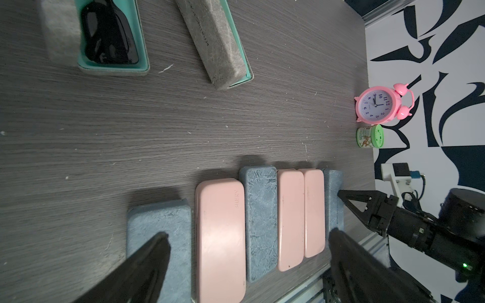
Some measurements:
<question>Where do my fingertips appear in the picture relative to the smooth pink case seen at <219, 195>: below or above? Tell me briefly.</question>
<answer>The fingertips appear below the smooth pink case seen at <219, 195> in the picture.</answer>
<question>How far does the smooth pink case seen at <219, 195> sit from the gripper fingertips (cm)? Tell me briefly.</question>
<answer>About 13.7 centimetres from the smooth pink case seen at <219, 195>.</answer>
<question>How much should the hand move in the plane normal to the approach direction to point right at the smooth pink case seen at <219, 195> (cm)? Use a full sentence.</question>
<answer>It's 3.4 centimetres left and 6.8 centimetres down in the gripper's frame.</answer>
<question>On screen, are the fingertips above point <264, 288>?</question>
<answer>Yes.</answer>
